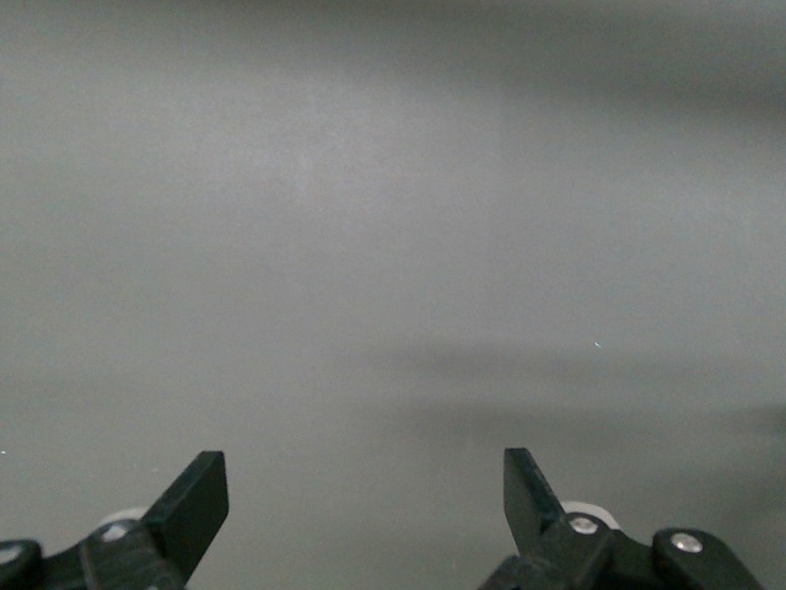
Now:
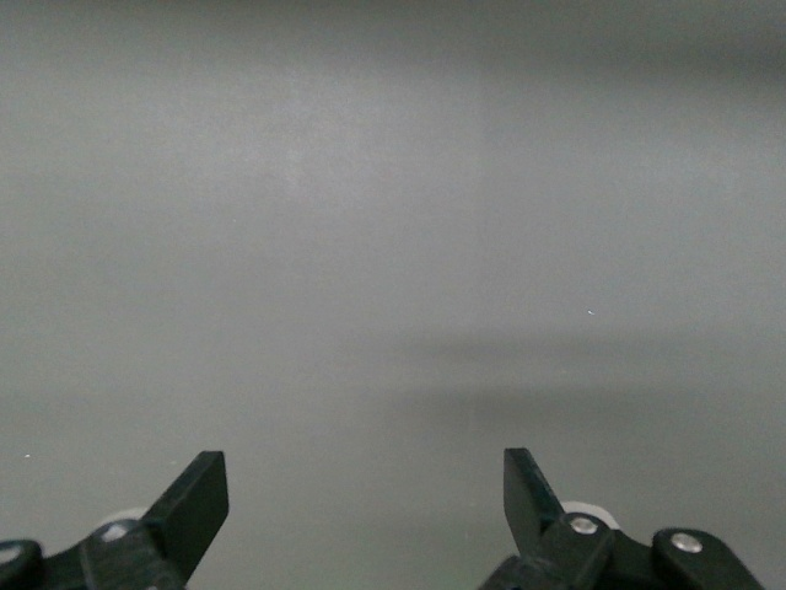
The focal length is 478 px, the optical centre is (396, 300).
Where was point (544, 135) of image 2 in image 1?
[562, 161]
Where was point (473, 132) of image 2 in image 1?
[490, 152]
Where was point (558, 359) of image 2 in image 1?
[561, 390]
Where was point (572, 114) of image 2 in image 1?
[592, 142]
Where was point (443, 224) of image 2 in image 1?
[454, 243]
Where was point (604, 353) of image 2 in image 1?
[609, 386]
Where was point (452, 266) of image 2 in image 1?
[459, 286]
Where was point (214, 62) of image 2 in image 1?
[231, 61]
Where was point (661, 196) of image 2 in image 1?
[676, 230]
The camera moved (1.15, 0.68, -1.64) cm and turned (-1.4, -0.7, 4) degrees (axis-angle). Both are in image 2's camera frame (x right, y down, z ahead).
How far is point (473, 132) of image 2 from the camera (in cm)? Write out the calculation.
Match in image 1: (490, 152)
Lens distortion: small
With the camera's turn undone = (490, 152) rotated by (1.4, 0.7, -4) degrees = (486, 132)
Shift in x = 486 − 473 = 13 px
Pixels from centre = 486 − 396 = 90 px
Depth = (focal length × move right − pixels from centre × move ahead) ÷ shift = (478 × 1.15 − 90 × (-1.64)) ÷ 13 = (549.7 − (-147.6)) ÷ 13 = 697.3 ÷ 13 = 53.6 cm
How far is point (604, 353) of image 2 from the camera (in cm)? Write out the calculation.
Match in image 1: (609, 386)
Lens distortion: small
With the camera's turn undone = (609, 386) rotated by (1.4, 0.7, -4) degrees = (620, 359)
Shift in x = 620 − 604 = 16 px
Pixels from centre = 620 − 396 = 224 px
Depth = (focal length × move right − pixels from centre × move ahead) ÷ shift = (478 × 1.15 − 224 × (-1.64)) ÷ 16 = (549.7 − (-367.36)) ÷ 16 = 917.06 ÷ 16 = 57.3 cm
